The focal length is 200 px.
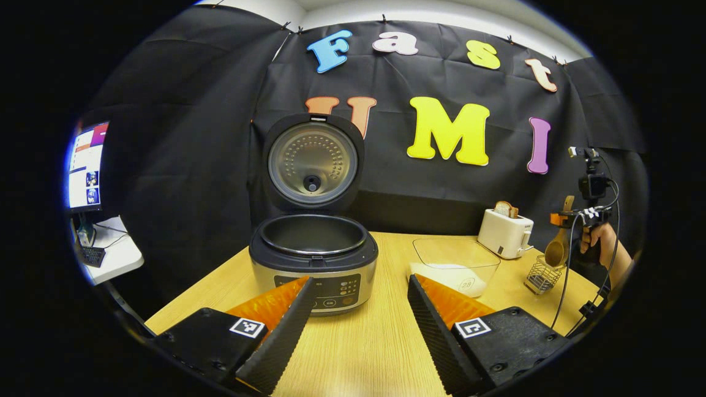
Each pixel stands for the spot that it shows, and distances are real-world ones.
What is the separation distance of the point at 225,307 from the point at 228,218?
64.7 centimetres

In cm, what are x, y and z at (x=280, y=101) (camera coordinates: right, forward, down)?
(-35.8, 77.6, -52.3)

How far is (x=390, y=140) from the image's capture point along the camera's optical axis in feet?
2.343

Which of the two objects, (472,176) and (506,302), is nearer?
(506,302)

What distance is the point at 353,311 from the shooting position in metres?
0.287

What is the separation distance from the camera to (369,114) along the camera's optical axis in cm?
72.6

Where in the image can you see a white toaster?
(505, 233)

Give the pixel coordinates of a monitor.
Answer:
(85, 166)

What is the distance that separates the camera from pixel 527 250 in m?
0.506

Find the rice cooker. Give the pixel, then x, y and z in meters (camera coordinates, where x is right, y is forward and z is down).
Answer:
(313,263), at (-0.051, 0.227, 0.092)

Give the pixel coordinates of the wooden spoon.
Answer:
(555, 251)

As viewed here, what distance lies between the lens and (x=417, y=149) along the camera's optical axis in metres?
0.689

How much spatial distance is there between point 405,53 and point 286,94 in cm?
59.8

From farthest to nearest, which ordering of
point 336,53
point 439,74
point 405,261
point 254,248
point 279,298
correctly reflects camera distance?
point 336,53, point 439,74, point 405,261, point 254,248, point 279,298

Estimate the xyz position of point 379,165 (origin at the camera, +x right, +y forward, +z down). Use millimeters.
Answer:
(101, 736, -147)

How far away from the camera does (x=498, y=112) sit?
1.774 ft

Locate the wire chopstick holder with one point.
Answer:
[540,276]

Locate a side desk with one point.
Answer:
(114, 251)

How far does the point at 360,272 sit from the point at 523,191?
77.4 cm

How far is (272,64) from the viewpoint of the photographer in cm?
75.9

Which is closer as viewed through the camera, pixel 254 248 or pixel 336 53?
pixel 254 248

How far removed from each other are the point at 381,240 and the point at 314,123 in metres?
0.505

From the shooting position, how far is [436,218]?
732 millimetres
